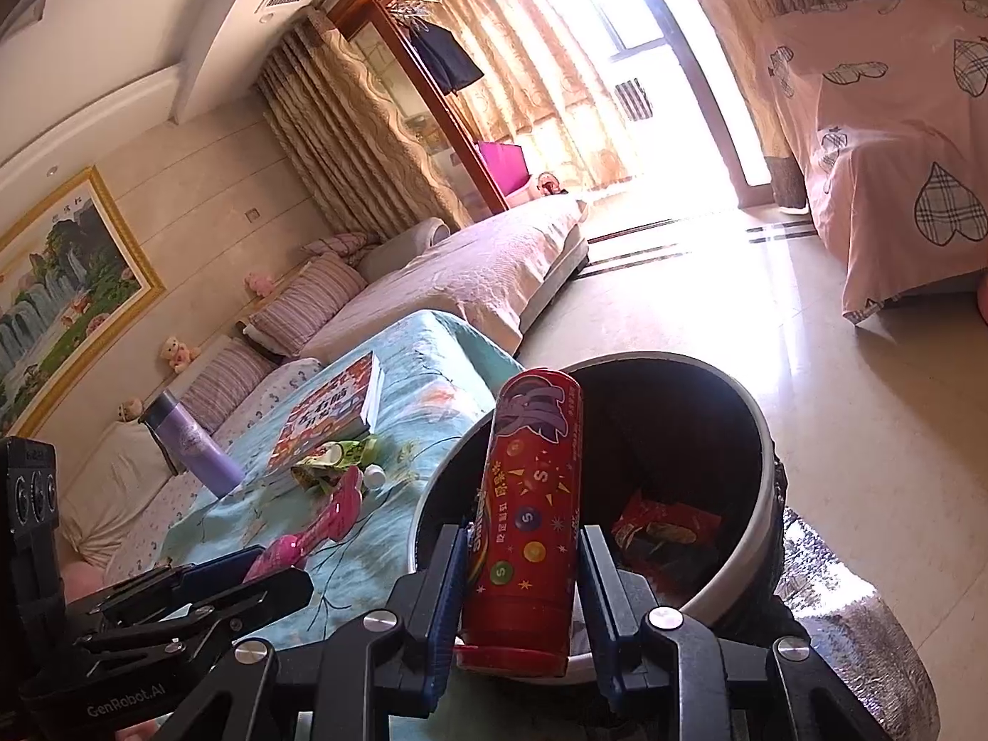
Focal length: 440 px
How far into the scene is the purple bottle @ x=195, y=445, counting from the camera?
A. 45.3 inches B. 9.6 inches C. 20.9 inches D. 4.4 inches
C. 20.9 inches
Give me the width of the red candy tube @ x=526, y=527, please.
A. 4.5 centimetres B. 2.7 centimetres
B. 2.7 centimetres
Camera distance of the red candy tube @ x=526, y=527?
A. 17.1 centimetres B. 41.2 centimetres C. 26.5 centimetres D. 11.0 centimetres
D. 11.0 centimetres
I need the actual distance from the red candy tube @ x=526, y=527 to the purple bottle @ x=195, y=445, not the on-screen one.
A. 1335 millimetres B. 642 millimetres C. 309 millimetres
B. 642 millimetres
